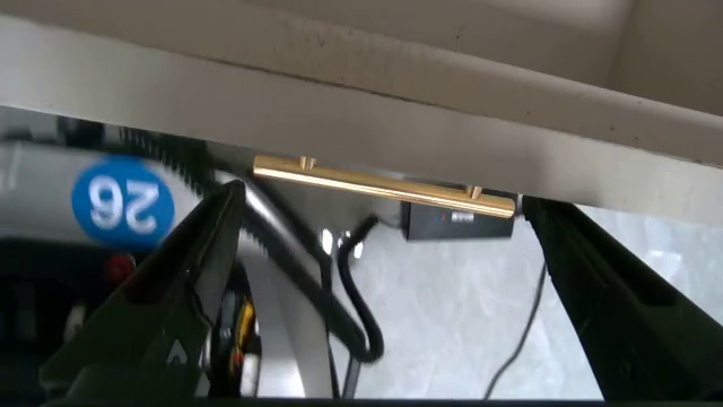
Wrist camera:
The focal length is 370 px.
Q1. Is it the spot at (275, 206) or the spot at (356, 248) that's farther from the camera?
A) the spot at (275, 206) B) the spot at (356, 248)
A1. B) the spot at (356, 248)

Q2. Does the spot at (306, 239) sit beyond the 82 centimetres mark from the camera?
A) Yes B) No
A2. B) No

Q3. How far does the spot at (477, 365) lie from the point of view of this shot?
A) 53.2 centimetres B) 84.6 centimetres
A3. B) 84.6 centimetres

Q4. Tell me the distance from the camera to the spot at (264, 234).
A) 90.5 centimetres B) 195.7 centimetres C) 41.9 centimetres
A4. C) 41.9 centimetres

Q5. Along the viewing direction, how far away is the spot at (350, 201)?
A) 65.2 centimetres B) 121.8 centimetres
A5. A) 65.2 centimetres

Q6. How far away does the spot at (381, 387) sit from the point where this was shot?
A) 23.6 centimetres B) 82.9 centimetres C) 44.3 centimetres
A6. B) 82.9 centimetres

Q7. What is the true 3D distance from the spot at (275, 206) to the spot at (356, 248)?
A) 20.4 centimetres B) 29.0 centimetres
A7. B) 29.0 centimetres

